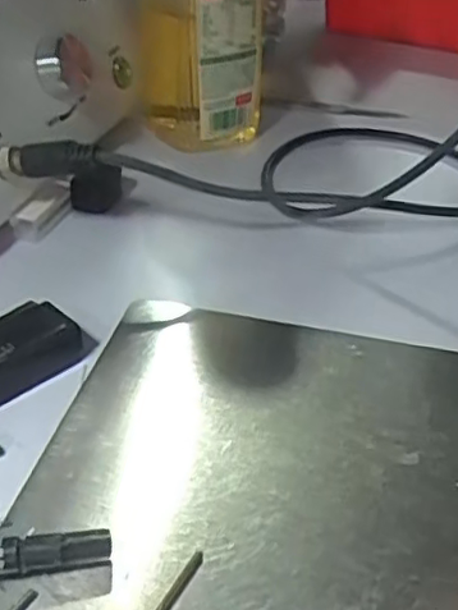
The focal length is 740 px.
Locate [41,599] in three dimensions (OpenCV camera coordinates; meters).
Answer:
(-0.052, 0.082, 0.207)

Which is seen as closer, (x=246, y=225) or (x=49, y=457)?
(x=49, y=457)

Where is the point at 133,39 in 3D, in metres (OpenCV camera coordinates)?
(-0.054, -0.151, 0.412)

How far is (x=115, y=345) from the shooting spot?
296 mm

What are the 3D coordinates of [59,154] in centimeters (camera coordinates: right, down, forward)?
(-7.3, -6.5, 31.4)

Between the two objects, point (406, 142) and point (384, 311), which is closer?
point (384, 311)

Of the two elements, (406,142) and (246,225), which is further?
(406,142)

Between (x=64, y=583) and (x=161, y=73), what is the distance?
29.3 cm

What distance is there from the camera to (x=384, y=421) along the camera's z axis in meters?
0.26

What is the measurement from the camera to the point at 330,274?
0.34 metres

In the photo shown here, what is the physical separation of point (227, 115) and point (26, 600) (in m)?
0.29

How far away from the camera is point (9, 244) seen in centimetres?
34.9

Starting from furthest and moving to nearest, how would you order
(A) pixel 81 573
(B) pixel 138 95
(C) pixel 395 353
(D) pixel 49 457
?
(B) pixel 138 95
(C) pixel 395 353
(D) pixel 49 457
(A) pixel 81 573

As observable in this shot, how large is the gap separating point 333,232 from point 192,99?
0.400ft

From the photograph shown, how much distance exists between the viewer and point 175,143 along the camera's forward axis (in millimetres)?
431

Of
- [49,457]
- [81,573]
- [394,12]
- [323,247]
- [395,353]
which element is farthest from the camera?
[394,12]

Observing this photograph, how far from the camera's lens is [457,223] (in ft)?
1.19

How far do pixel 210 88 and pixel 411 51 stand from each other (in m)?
0.26

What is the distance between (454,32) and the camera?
641 mm

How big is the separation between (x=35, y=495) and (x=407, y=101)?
437 millimetres

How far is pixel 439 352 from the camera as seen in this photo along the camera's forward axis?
0.961 feet

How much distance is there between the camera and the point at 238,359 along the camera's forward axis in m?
0.29
